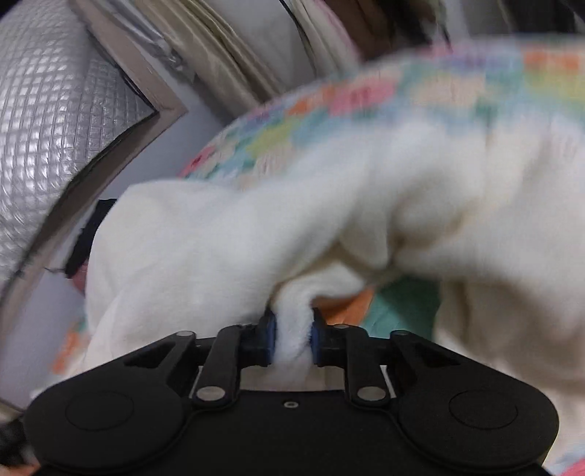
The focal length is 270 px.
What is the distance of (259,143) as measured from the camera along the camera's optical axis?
1.730 ft

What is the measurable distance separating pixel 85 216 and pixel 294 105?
905 millimetres

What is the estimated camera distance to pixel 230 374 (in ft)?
0.212

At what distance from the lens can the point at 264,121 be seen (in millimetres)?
641

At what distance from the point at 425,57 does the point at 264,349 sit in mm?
618

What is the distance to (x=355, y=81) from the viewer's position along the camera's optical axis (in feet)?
1.624

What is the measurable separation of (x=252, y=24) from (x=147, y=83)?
2.013 feet

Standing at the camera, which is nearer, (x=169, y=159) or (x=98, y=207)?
(x=98, y=207)

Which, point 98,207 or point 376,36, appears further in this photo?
point 98,207

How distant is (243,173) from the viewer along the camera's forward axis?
1.493 feet

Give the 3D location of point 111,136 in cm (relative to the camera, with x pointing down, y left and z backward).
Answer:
(-47.8, 71.9, -84.4)

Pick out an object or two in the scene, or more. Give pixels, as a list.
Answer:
- foil-covered window (55, 121)

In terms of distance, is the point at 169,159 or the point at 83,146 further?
the point at 169,159

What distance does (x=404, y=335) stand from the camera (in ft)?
0.279

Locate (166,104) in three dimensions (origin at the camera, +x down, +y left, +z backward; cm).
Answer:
(-75.2, 61.7, -110.3)

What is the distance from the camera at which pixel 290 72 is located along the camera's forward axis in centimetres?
121.2

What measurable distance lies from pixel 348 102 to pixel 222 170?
291mm

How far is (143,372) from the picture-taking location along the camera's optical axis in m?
0.061
